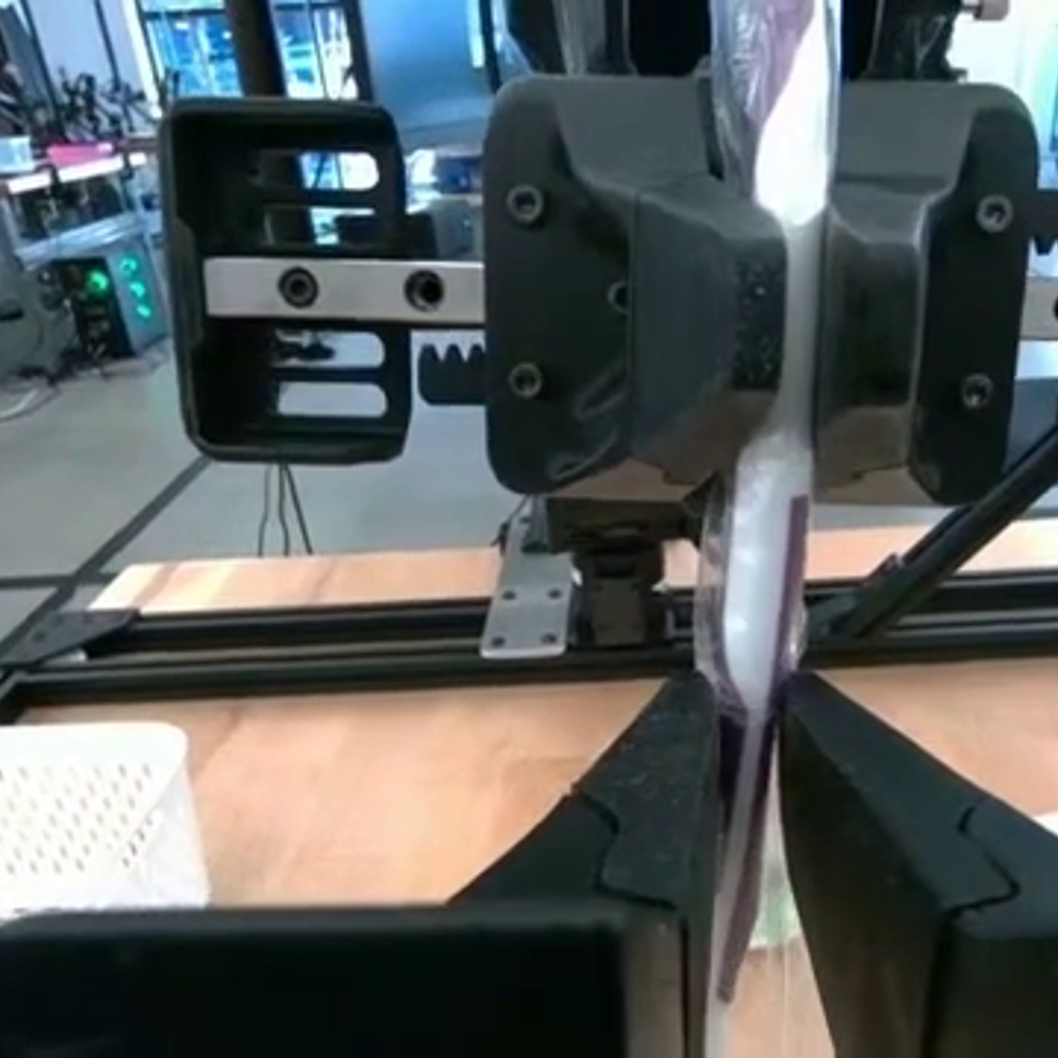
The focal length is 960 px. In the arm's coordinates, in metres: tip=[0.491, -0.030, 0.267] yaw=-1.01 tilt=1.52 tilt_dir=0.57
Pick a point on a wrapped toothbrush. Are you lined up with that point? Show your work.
Wrapped toothbrush: at (747, 692)
Spot straight below the gripper: (733, 704)
Error right in the image ≈ 0.001 m
Error up in the image ≈ -0.009 m
Image right, in the arm's axes = (cos(yaw), sin(yaw)) = (cos(-1.01), sin(-1.01)) = (0.532, -0.847)
Image up, in the arm's axes = (-sin(yaw), cos(yaw)) = (0.847, 0.532)
Move = error right × image right + error up × image up = 0.001 × (0.532, -0.847) + (-0.009) × (0.847, 0.532) = (-0.007, -0.006) m
New position = tip + move = (0.491, -0.030) + (-0.007, -0.006) = (0.484, -0.036) m
Distance to move = √((-0.007)² + (-0.006)²) = 0.009 m
Lined up (within 0.02 m)? 0.009 < 0.02, so yes
